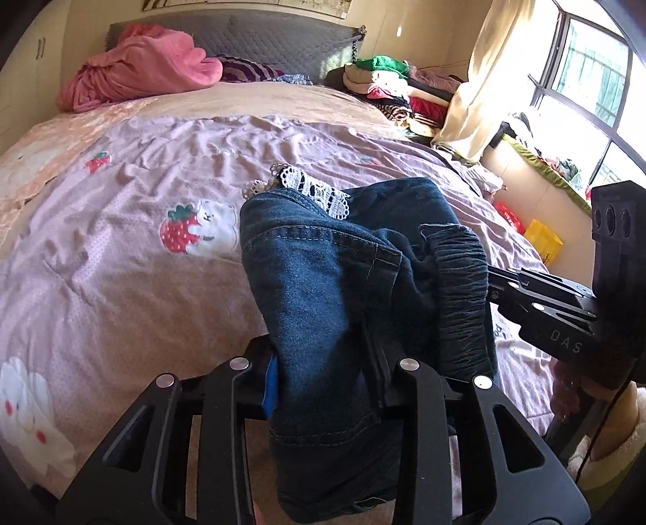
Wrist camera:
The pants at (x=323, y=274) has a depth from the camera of 11.0 centimeters.
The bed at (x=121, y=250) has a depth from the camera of 19.3 centimeters.
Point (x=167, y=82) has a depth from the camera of 73.5 centimeters.
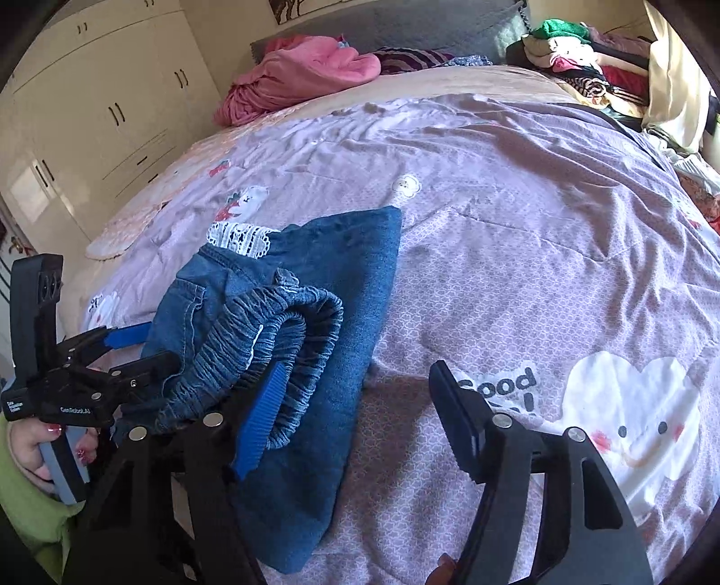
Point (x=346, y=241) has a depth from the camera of 18.1 centimeters.
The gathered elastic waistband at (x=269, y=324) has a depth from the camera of 13.5 centimeters.
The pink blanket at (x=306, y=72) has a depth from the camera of 91.4 centimeters.
